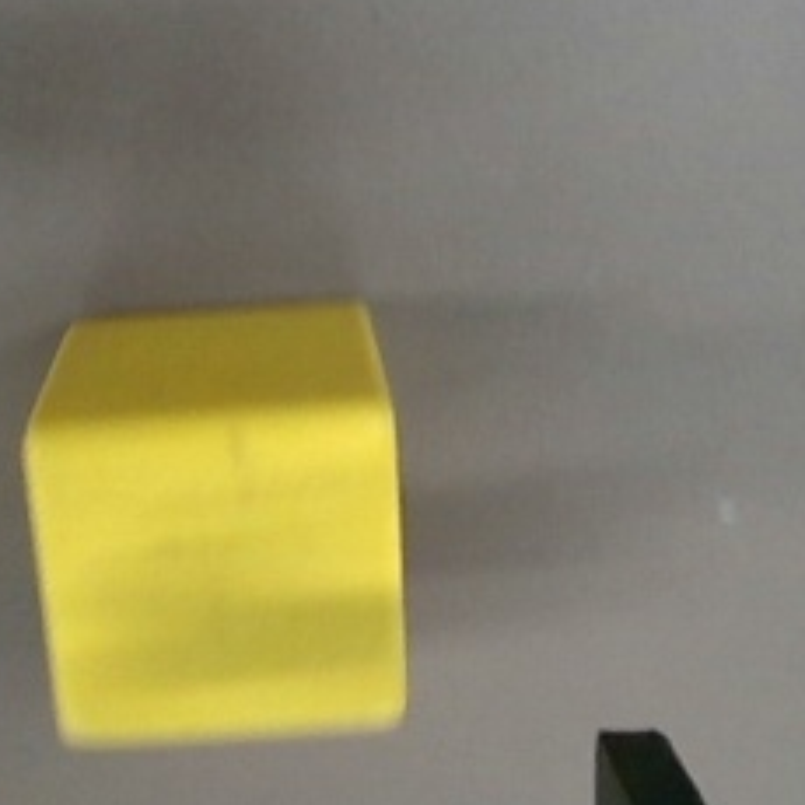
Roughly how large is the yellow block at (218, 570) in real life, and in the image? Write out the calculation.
Real size ≈ 6.8 cm
Endpoints: (201, 311), (229, 737)
Size in the image = √((229 - 201)² + (737 - 311)²) = 427 px
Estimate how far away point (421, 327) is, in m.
0.23
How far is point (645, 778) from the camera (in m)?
0.14
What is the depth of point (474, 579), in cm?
24.7
